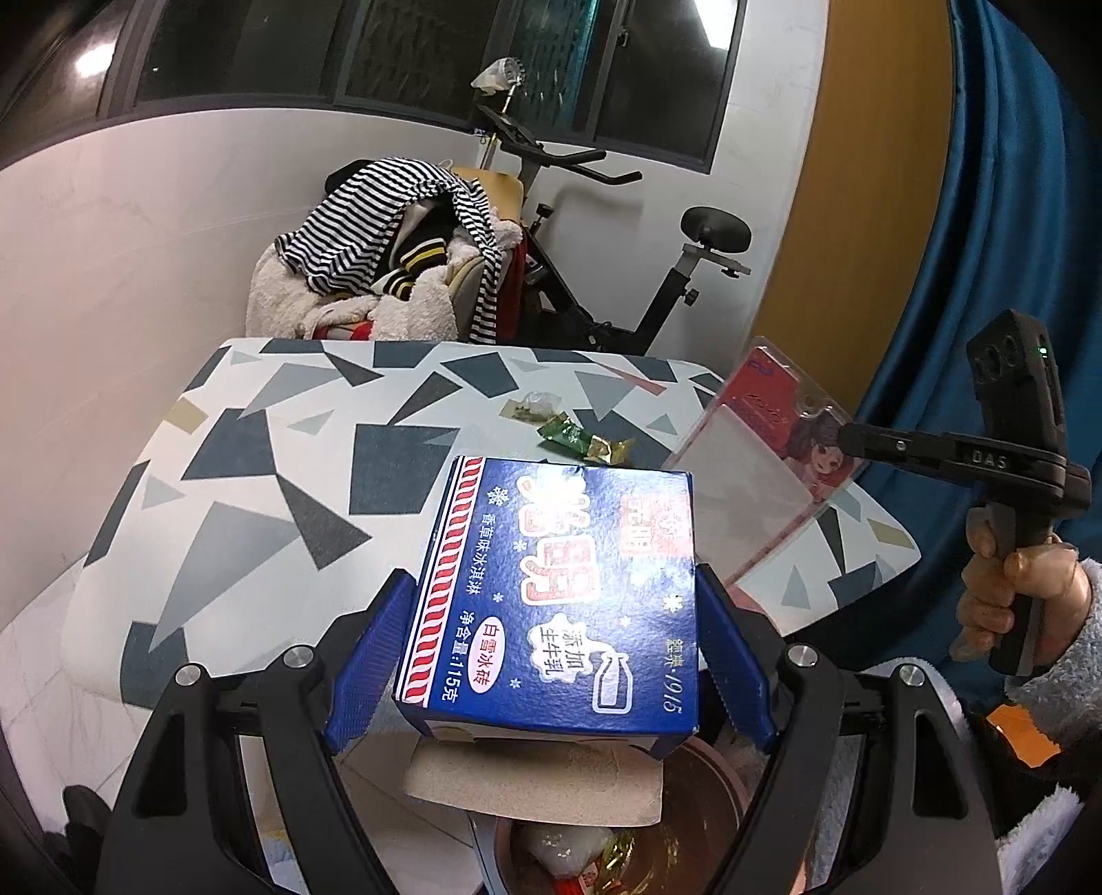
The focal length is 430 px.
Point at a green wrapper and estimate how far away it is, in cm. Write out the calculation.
Pixel: (560, 430)
Edge pixels: (545, 423), (626, 457)
Size in the image = √((626 − 545)² + (457 − 423)²) = 88 px
True size ≈ 9.9 cm
Distance = focal length × true size ÷ size in the image = 430 × 9.9 ÷ 88 = 48.4 cm
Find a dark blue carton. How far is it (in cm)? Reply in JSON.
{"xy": [552, 623], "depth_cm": 10.2}
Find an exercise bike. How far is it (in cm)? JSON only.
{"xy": [552, 318], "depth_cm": 126.5}
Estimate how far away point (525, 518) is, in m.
0.125
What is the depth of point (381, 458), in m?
0.401
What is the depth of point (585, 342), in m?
1.105
